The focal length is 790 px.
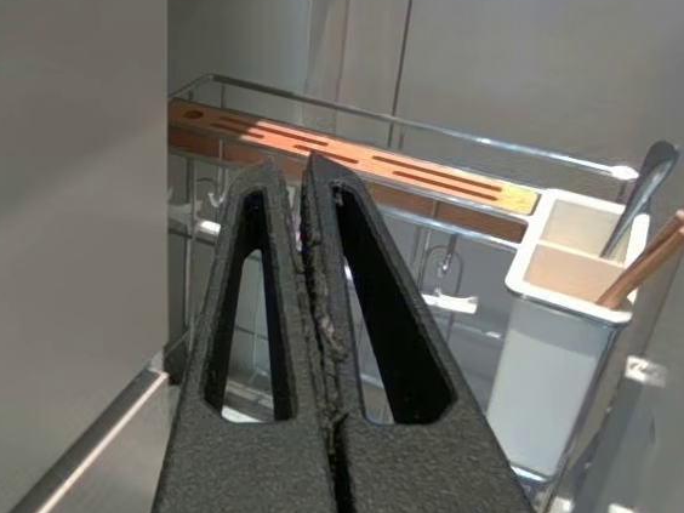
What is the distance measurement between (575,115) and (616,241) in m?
0.219

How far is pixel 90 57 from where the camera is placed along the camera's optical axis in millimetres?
449

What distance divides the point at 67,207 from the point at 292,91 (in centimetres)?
40.7

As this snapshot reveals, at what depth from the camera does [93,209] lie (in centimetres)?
50.0

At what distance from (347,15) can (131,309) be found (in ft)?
1.390

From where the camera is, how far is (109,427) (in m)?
0.604

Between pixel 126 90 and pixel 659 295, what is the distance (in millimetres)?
608

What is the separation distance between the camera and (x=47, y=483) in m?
0.546

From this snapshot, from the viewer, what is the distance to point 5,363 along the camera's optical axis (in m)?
0.455

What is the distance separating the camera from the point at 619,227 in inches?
25.57

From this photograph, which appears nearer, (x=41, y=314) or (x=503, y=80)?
(x=41, y=314)

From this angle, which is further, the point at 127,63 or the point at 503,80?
the point at 503,80

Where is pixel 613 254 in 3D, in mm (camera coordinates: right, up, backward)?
(205, 2, -647)

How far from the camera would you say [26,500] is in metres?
0.527

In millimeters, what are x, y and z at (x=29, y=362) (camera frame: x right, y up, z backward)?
(-199, -68, -479)

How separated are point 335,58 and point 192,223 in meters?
0.257

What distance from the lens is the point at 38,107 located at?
419 mm

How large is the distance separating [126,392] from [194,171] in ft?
0.739

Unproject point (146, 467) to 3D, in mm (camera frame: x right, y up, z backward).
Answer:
(-173, -185, -679)

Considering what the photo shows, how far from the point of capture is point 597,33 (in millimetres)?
773
